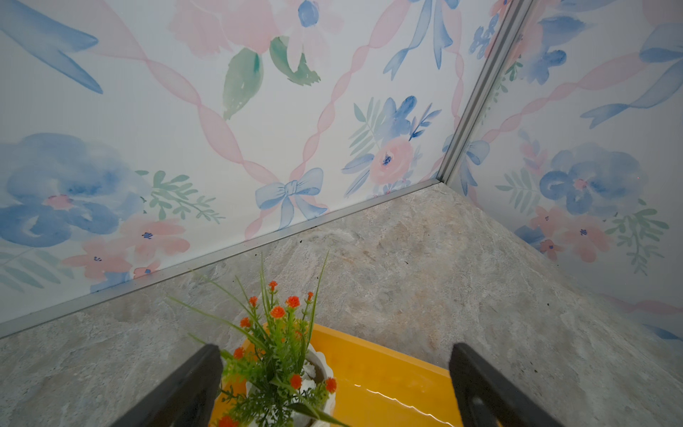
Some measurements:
From the wrist camera's view, which side of the potted gypsophila seen at <285, 371> faces away from the gripper: left or right?
Answer: left
With a left-right mirroring error, which side of the gripper would the potted gypsophila seen at <285, 371> show up on in the camera image, left or right?
Answer: right
